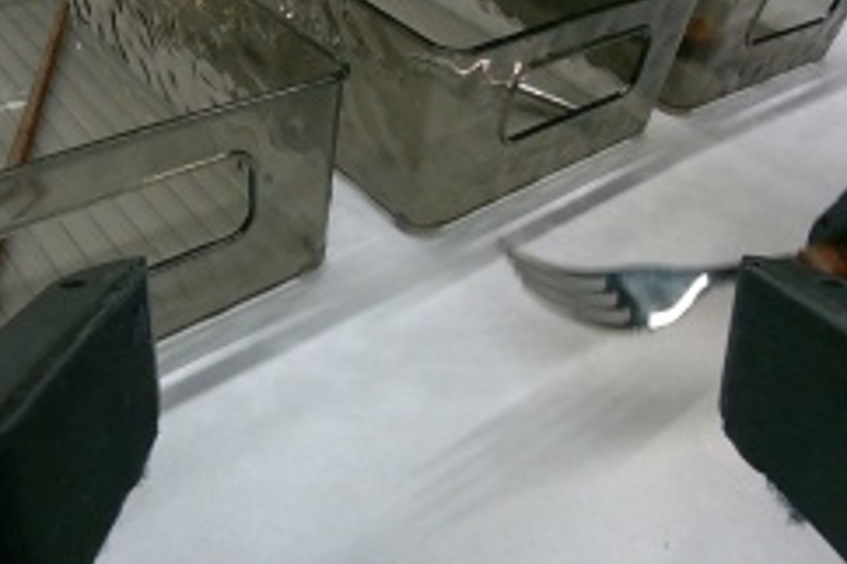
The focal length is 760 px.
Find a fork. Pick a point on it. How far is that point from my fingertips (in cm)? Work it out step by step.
Where the fingertips would meet: at (446, 297), depth ≈ 11.4 cm
Fork: at (631, 296), depth ≈ 21.4 cm
Forward = object depth − fingertip depth = 21.4 − 11.4 = 10.0 cm
Right of the fingertips ≈ 6.1 cm
Down from the fingertips ≈ 0.6 cm
Total distance = √(forward² + right² + down²) = √(10.0² + 6.1² + 0.6²) = 11.7 cm
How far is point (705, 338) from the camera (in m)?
0.260
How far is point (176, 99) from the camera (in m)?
0.316
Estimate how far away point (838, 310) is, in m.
0.083
